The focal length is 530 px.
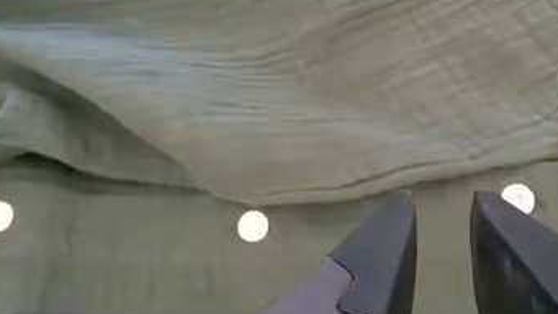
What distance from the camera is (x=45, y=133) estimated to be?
0.225 metres

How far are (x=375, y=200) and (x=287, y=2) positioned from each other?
0.084 m

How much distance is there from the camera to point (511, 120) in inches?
7.21

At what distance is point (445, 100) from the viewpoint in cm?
19.1

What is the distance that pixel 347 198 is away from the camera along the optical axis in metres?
0.192

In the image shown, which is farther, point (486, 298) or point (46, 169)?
point (46, 169)

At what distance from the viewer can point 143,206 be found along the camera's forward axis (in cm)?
22.1

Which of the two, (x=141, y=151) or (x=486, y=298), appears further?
(x=141, y=151)

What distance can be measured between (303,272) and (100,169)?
0.092 metres

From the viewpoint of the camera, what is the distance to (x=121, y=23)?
9.26 inches

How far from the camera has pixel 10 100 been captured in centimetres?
22.7

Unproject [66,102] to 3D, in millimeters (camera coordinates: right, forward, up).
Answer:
(-83, 227, 22)

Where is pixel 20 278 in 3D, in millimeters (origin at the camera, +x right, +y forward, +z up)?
(-93, 219, -45)

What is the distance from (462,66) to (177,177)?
0.118 meters

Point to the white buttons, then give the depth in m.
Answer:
[252,226], 0.205 m

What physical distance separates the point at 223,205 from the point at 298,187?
33mm

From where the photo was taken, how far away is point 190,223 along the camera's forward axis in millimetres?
213

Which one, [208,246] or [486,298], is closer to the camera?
[486,298]
